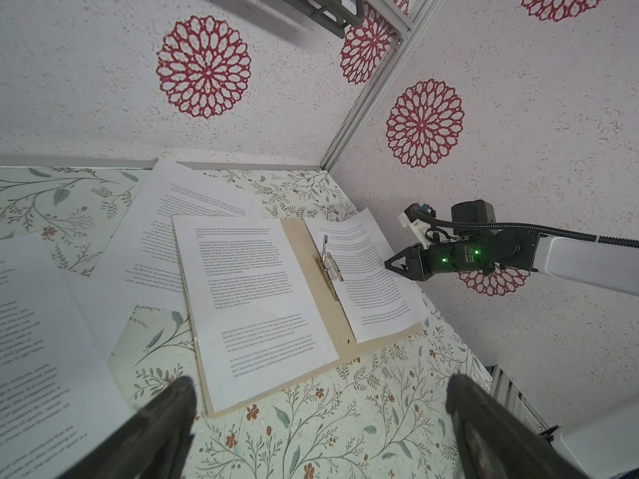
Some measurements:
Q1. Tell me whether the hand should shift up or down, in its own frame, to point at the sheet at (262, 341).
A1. down

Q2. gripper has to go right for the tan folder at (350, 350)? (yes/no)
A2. Yes.

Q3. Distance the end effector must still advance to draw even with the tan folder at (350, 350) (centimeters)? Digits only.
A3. 27.9

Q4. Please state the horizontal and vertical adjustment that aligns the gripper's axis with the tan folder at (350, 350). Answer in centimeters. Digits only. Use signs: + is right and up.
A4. (4.6, -29.3)

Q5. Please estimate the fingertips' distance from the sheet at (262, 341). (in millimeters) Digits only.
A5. 334

